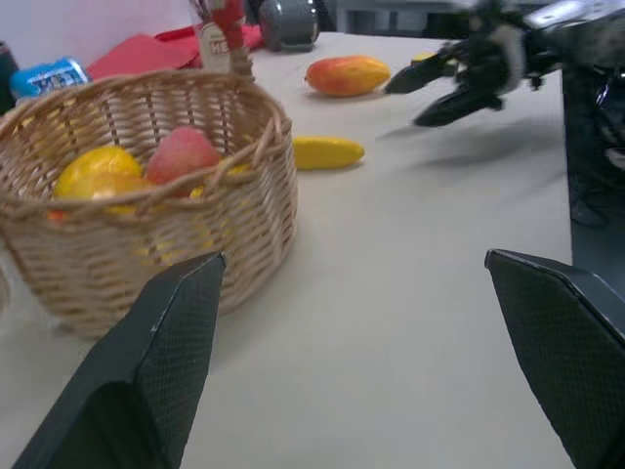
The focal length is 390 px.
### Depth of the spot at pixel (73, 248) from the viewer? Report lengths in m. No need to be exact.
0.17 metres

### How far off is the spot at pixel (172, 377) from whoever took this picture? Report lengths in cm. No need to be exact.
7 centimetres

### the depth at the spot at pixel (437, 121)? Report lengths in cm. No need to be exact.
38 centimetres

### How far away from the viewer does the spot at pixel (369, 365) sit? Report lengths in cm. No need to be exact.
21 centimetres

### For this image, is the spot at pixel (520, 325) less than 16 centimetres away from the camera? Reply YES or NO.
YES

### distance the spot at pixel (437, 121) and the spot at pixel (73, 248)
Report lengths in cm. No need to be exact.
33 centimetres

